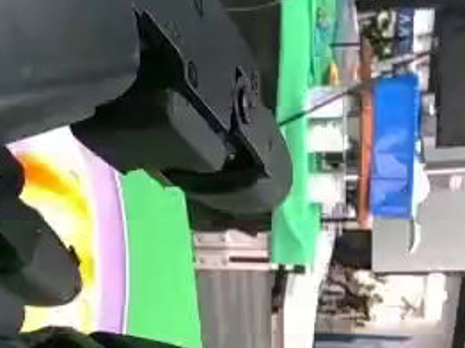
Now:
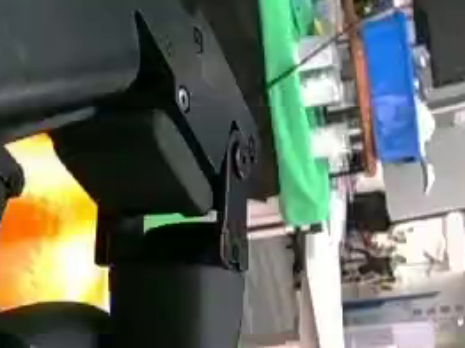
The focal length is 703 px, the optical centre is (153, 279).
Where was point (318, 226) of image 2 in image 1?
[301, 267]
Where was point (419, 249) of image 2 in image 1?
[398, 294]
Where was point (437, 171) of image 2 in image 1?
[424, 231]
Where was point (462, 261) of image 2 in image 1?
[437, 311]
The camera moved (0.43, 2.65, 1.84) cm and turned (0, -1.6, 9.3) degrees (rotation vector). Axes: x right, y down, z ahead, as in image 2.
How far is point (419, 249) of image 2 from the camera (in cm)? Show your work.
Same point in image 1: (398, 294)
Lens distortion: small
Corrected for the turn = (398, 294) rotated by (0, 1.6, -9.3) degrees = (419, 252)
Shift in y = 252 − 249 = 3 px, too small to triangulate
Depth ≈ 509.9 cm
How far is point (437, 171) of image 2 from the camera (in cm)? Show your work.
Same point in image 1: (424, 231)
Lens distortion: small
Corrected for the turn = (424, 231) rotated by (0, 1.6, -9.3) degrees = (435, 185)
Shift in y = 185 − 171 = 14 px
Pixels from centre = 185 − 279 = -94 px
Depth = (focal length × move down − pixels from centre × move ahead) / shift = (703 × 2.65 − (-94) × 1.84) / 14 = (1862.95 − (-172.96)) / 14 = 2035.91 / 14 = 145.4 cm
